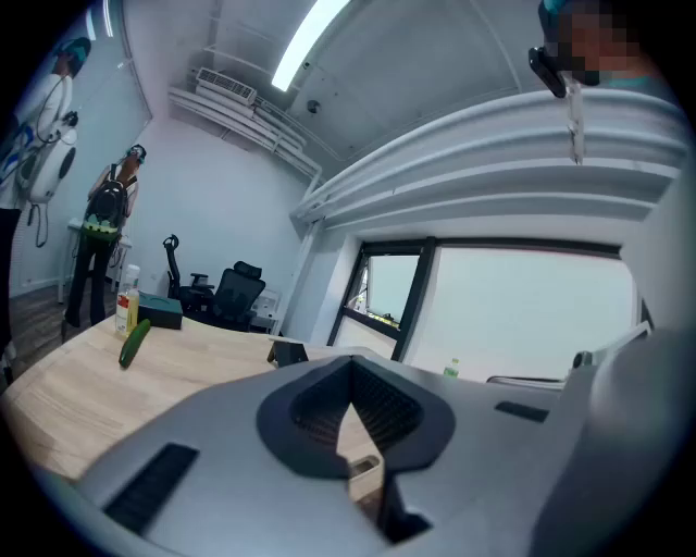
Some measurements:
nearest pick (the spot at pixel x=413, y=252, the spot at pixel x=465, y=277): spot at pixel x=465, y=277
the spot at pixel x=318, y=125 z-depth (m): 1.86
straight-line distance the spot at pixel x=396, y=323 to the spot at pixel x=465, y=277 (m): 0.85
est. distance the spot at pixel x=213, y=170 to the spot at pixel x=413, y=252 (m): 2.78
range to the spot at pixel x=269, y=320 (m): 2.31
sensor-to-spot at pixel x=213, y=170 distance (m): 1.66
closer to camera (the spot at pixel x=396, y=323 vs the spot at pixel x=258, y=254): spot at pixel x=396, y=323
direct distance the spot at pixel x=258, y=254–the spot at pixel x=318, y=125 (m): 2.09
